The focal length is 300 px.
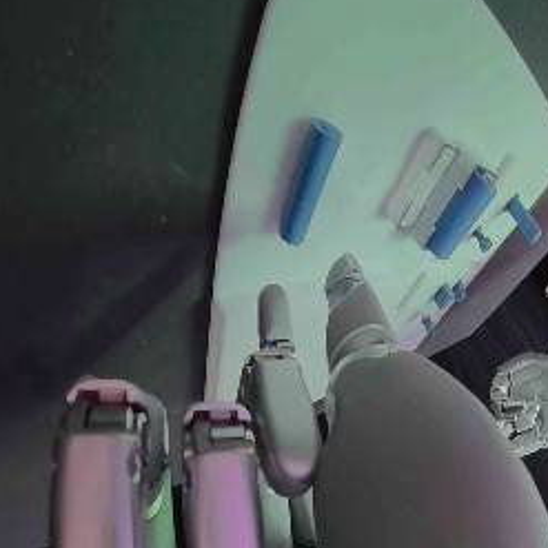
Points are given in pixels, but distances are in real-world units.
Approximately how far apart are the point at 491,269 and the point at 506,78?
13.94 inches

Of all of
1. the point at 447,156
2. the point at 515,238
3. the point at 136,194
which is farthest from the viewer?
the point at 515,238

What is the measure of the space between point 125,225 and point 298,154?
8.1 cm

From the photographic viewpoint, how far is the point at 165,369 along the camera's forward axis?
20.0cm

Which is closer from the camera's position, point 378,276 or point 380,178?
point 380,178

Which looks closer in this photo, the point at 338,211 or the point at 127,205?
the point at 127,205

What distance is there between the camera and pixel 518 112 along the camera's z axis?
0.559 ft

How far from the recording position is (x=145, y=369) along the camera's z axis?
0.621 ft

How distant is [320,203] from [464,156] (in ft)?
0.313

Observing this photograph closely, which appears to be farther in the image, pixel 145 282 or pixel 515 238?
pixel 515 238

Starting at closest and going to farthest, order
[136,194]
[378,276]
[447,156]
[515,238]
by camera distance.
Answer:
[136,194] → [447,156] → [378,276] → [515,238]

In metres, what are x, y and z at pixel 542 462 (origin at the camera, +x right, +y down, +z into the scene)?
(1.324, 0.682, 0.933)

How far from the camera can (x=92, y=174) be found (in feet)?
0.349

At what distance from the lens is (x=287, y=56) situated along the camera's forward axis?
0.108 m

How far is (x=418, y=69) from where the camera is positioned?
130 mm

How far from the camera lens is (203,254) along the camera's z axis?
0.519 ft

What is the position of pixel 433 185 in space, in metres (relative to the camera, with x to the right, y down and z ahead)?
(0.098, -0.050, 0.174)

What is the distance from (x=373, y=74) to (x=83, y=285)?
5.97 inches

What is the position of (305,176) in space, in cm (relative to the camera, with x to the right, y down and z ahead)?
(1.3, -3.5, 13.4)

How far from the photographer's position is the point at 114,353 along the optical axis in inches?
6.56

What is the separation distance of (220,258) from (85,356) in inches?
3.55

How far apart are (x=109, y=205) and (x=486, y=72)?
8.01 inches

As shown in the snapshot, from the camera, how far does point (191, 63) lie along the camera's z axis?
3.97 inches
